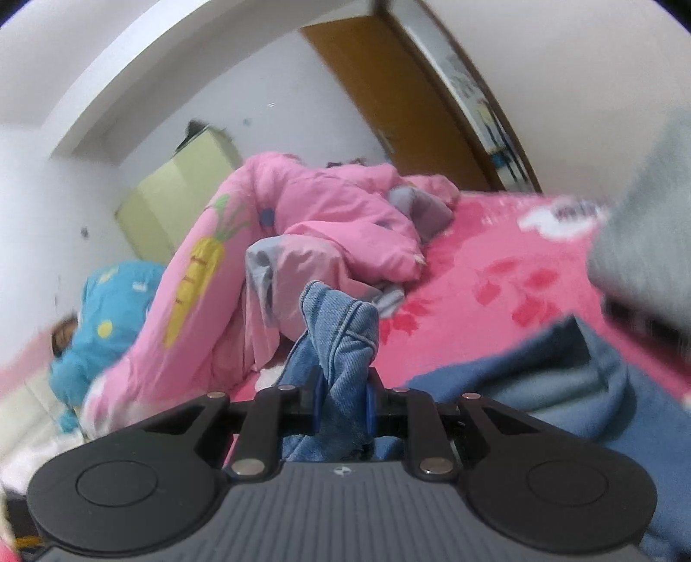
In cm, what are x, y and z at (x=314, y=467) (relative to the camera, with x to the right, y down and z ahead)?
(-0.6, 3.4, 6.0)

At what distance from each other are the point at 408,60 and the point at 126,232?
2512 mm

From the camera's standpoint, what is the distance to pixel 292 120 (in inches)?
86.59

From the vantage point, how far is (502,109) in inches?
56.55

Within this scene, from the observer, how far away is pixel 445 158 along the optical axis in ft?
6.918

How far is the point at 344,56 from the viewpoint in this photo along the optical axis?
5.914 ft

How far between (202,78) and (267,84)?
56.2 cm

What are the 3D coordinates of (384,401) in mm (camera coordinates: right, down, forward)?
(13, 31, 93)

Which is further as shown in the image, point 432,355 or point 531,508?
point 432,355

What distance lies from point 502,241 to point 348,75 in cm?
193.5

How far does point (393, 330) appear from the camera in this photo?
489 millimetres

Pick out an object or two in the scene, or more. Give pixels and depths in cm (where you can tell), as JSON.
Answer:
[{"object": "jeans", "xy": [341, 329], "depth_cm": 12.5}, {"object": "wooden door", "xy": [410, 100], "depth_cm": 197.7}, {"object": "grey sleeve", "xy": [648, 225]}, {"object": "crumpled pink quilt", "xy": [311, 225], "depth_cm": 60.5}, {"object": "blue pillow", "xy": [108, 311], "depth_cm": 85.4}]

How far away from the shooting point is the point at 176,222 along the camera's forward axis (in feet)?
6.643

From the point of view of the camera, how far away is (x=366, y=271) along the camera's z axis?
54.8 cm

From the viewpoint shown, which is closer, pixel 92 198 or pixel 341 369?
pixel 341 369

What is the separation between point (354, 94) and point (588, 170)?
151.0 cm

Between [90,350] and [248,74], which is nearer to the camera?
[90,350]

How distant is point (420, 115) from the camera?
2.010 metres
